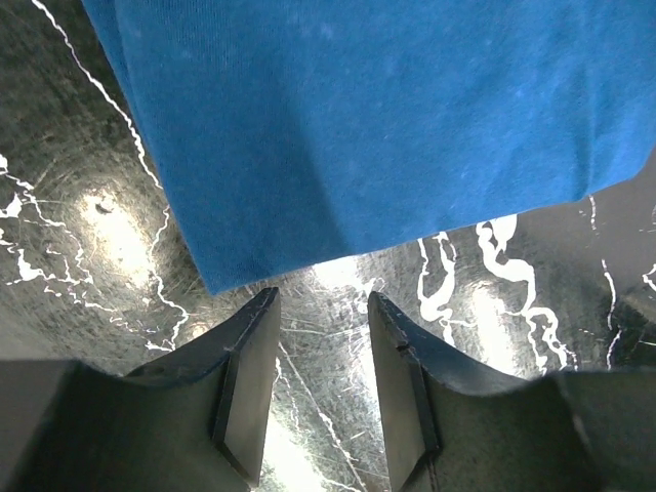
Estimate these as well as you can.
Which is closer to where the photo was taken from, the spot at (191, 166) or the spot at (639, 309)?
The spot at (191, 166)
From the spot at (82, 232), how far is the spot at (191, 166)?
Approx. 4.6 centimeters
depth of the spot at (294, 51)
Approx. 13.2 centimeters
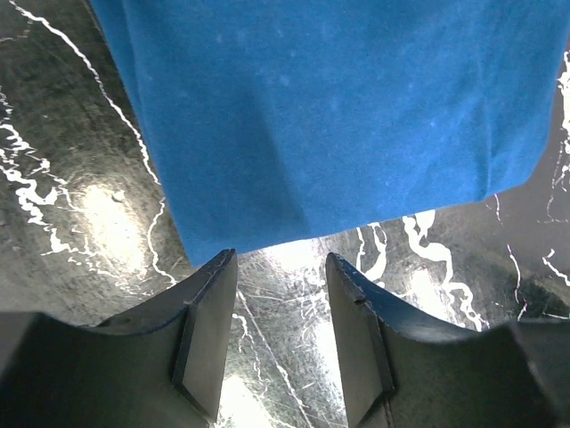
From the spot at (284, 354), how far is the spot at (176, 411)?
Approx. 14.9 centimeters
depth of the spot at (356, 226)
Approx. 19.9 centimeters
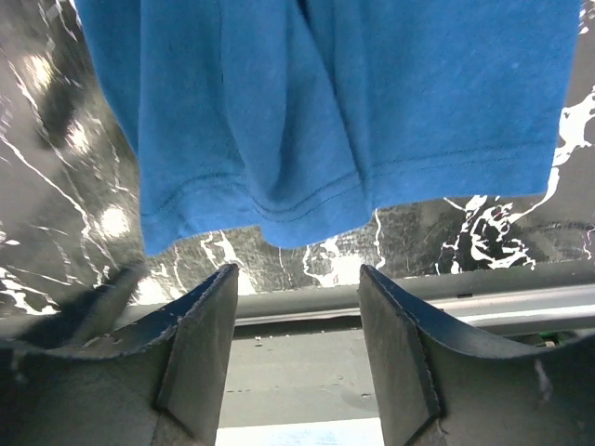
From the spot at (250, 35), how far is the spot at (59, 202)?
Approx. 15.7 centimeters
depth of the spot at (250, 35)
Approx. 14.0 centimeters
